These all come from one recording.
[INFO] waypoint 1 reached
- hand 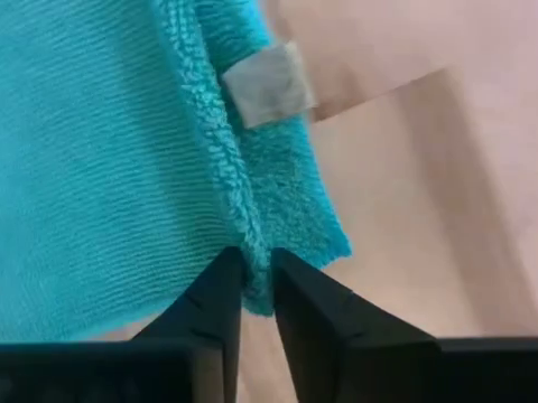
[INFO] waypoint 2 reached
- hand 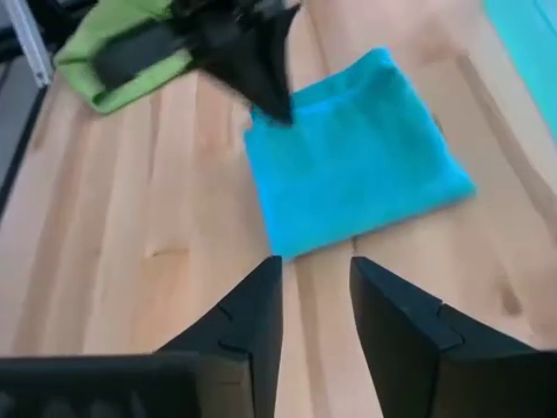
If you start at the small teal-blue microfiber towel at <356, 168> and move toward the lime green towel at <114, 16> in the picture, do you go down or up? Up.
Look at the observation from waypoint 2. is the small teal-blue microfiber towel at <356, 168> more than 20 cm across No.
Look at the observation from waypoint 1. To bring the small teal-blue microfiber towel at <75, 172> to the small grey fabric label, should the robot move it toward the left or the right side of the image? Right.
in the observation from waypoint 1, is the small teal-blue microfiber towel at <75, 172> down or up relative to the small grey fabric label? Down.
